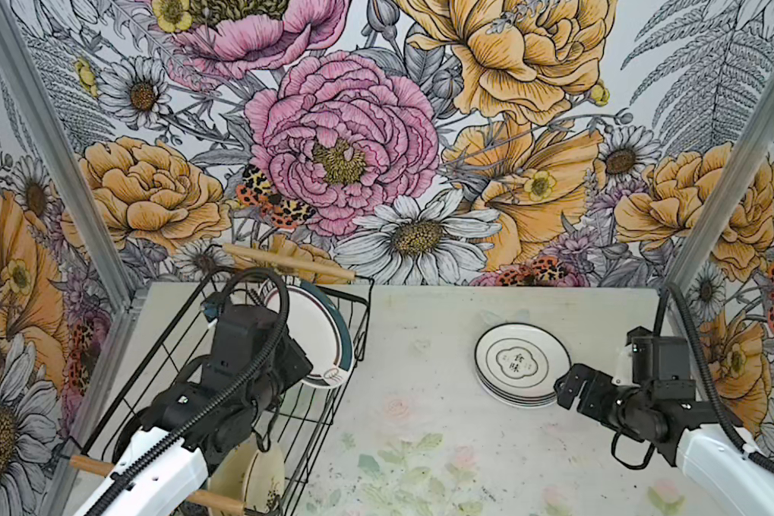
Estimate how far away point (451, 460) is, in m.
0.986
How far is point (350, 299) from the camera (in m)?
1.024
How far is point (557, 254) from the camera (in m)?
1.216
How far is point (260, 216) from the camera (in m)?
1.133
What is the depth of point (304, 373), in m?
0.696
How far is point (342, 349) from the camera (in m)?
0.872
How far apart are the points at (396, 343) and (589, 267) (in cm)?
45.8
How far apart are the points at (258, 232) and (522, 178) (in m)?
0.524
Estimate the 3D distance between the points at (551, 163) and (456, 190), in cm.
17.5
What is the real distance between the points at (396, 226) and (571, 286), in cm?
43.5
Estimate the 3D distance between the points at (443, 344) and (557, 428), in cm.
27.0
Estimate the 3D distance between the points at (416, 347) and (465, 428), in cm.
20.2
